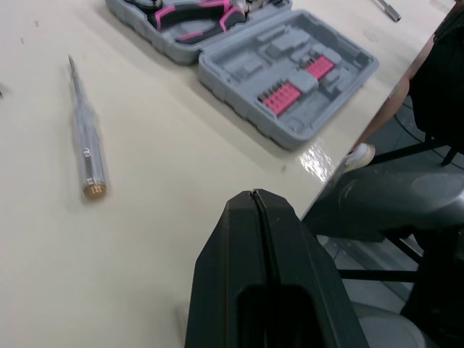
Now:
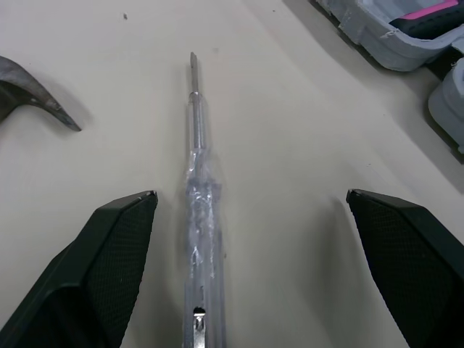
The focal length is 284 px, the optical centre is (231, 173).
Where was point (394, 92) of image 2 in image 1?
[182, 72]
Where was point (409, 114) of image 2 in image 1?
[190, 80]
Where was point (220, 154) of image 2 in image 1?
[91, 101]
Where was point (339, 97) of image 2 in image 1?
[154, 75]
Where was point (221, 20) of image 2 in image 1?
[85, 42]
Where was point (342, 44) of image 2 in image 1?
[155, 52]
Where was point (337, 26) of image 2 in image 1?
[152, 45]
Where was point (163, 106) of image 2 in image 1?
[55, 82]
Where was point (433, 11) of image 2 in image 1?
[192, 36]
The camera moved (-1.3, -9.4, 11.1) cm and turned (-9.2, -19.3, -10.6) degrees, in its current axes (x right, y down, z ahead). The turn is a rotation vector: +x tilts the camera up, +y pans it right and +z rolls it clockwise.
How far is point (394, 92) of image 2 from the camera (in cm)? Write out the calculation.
Same point in image 1: (182, 72)
Lens distortion: small
With the camera's turn undone = (182, 72) rotated by (9.2, 19.3, 10.6) degrees = (304, 17)
Parallax in x = 304 - 394 = -90 px
Pixels from centre = 304 - 231 = 73 px
Depth = (focal length * move right - pixels from centre * move ahead) / parallax = (284 * (-1.3) - 73 * 11.1) / (-90) = (-369.2 - 810.3) / (-90) = -1179.5 / (-90) = 13.1 cm
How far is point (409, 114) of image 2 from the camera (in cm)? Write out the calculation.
Same point in image 1: (190, 80)
Lens distortion: small
With the camera's turn undone = (190, 80) rotated by (9.2, 19.3, 10.6) degrees = (311, 26)
Parallax in x = 311 - 409 = -98 px
Pixels from centre = 311 - 231 = 80 px
Depth = (focal length * move right - pixels from centre * move ahead) / parallax = (284 * (-1.3) - 80 * 11.1) / (-98) = (-369.2 - 888) / (-98) = -1257.2 / (-98) = 12.8 cm
